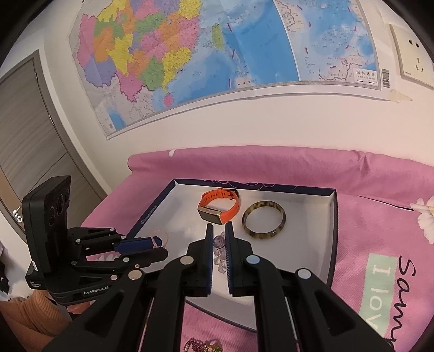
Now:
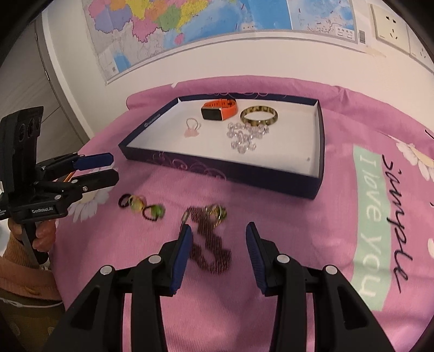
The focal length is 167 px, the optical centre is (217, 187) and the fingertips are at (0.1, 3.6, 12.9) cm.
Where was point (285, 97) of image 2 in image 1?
[295, 188]
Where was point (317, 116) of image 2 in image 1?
[332, 213]
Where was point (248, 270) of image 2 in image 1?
out of view
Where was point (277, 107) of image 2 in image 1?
[285, 200]
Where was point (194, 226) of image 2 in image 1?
out of view
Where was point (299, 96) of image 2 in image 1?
[312, 186]
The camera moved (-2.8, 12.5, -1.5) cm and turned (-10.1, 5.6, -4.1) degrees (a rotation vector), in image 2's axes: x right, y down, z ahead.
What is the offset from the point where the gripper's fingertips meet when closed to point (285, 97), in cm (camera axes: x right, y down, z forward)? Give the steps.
In image 1: (295, 188)
Lens distortion: too large to triangulate
Depth by eye ≈ 23.8 cm
Right of the camera ≈ 11.6 cm
Down from the camera ≈ -15.4 cm
From the fingertips = (right, down, depth) − fingertips = (11.6, -15.4, 23.8) − (0.1, 3.6, 12.9) = (11.5, -19.0, 10.9) cm
Would the fingertips close on that exact spot? no
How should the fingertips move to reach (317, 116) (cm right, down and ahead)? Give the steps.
In image 1: (332, 213)
Lens distortion: too large to triangulate
Depth by eye ≈ 21.0 cm
Right of the camera ≈ 15.7 cm
Down from the camera ≈ -11.2 cm
From the fingertips = (right, down, depth) − fingertips = (15.7, -11.2, 21.0) − (0.1, 3.6, 12.9) = (15.6, -14.8, 8.1) cm
Would the fingertips close on that exact spot? no
